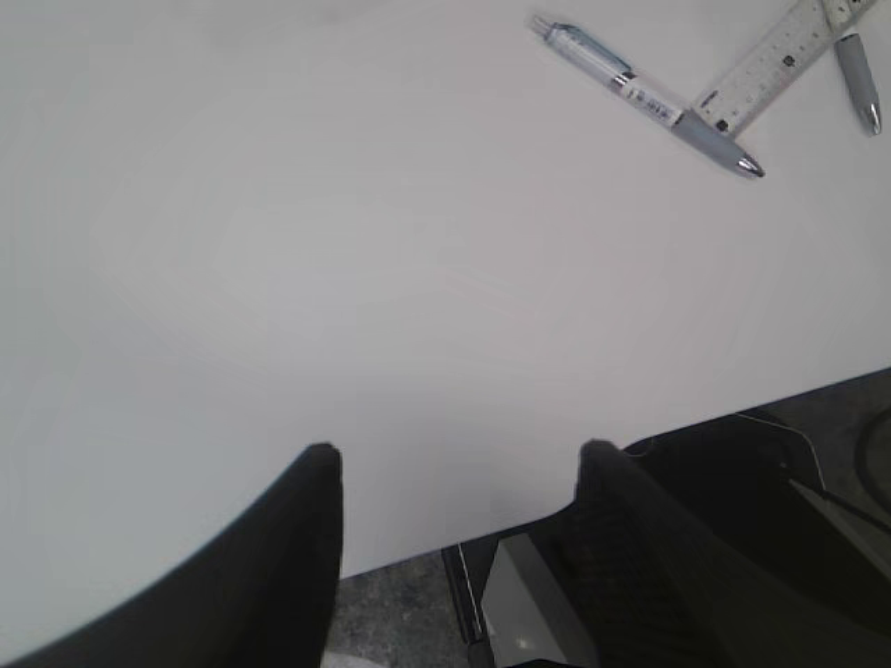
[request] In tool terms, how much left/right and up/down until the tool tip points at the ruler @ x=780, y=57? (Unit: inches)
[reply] 7.0 inches to the right and 2.6 inches up.
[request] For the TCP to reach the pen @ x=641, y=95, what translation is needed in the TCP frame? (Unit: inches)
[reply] 3.9 inches to the right, 1.9 inches up and 11.1 inches forward.
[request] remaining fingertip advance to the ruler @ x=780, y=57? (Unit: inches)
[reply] 11.8 inches.
